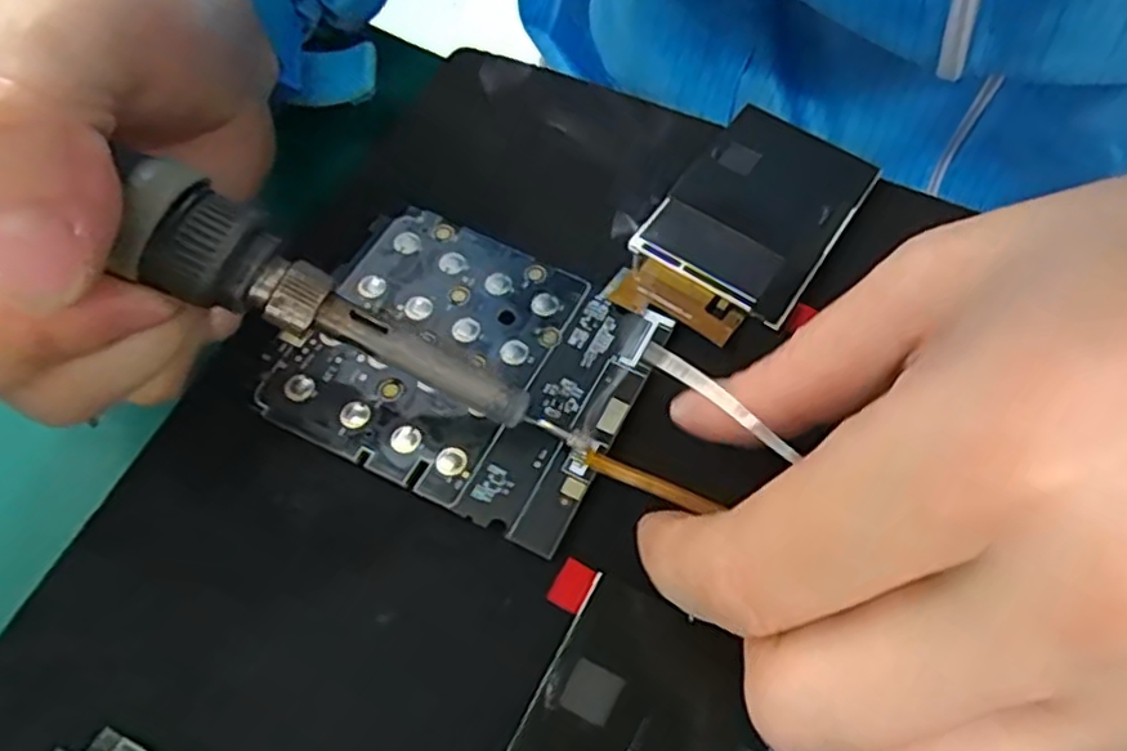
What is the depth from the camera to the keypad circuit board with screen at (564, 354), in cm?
19.0
